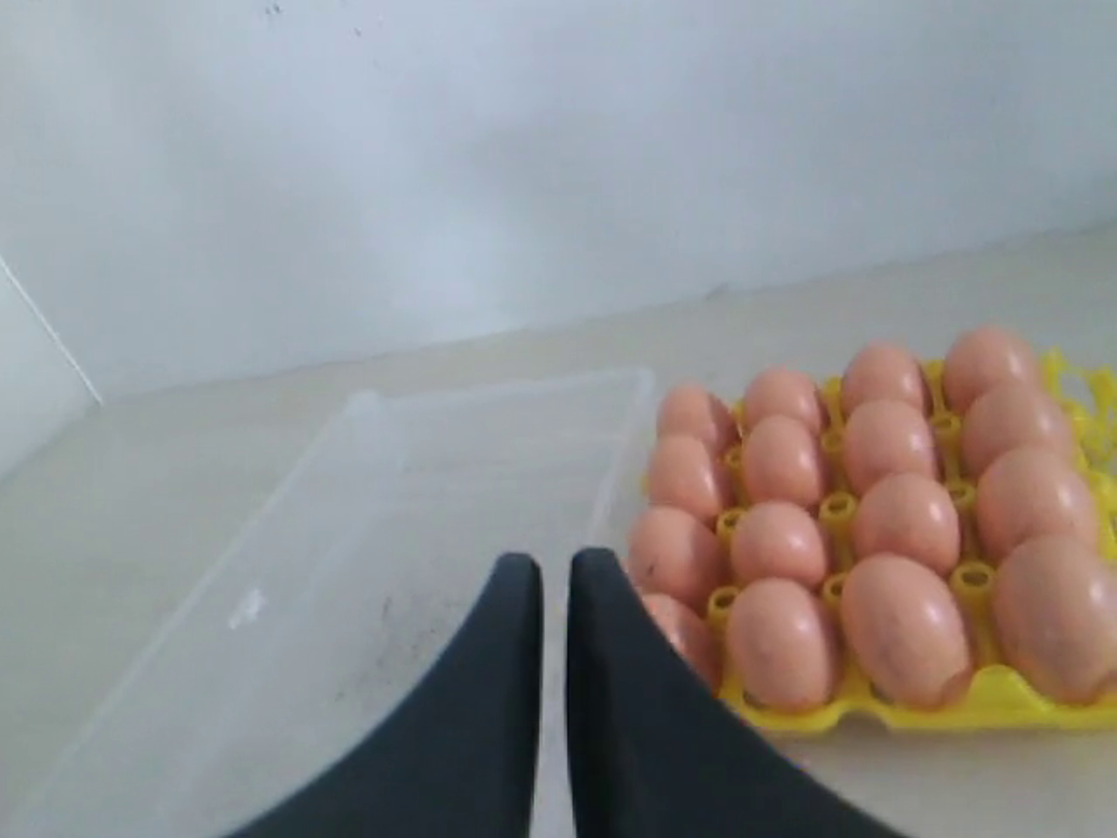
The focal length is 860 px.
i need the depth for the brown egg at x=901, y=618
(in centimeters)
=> The camera is 29.4 cm from the brown egg at x=901, y=618.
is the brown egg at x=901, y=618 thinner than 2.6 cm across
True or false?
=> False.
